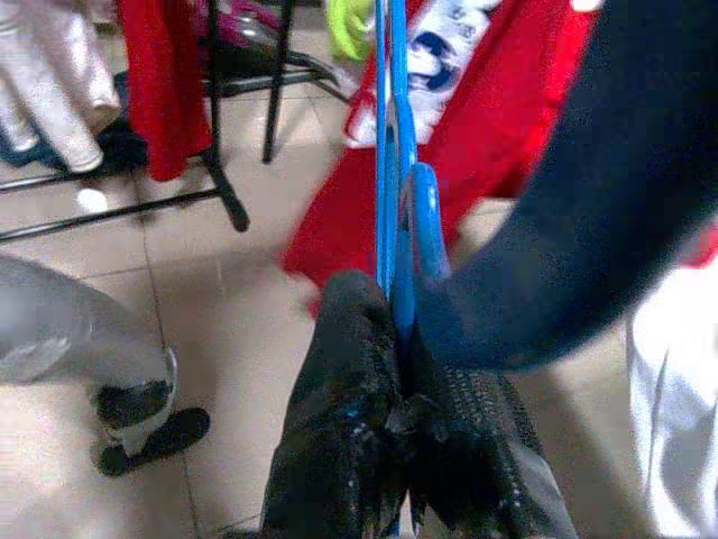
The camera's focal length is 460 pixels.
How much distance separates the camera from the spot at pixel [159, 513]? Around 0.675 meters.
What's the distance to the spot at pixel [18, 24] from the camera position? Around 0.565 meters.
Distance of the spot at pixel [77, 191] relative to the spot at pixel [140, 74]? Around 0.319 meters.
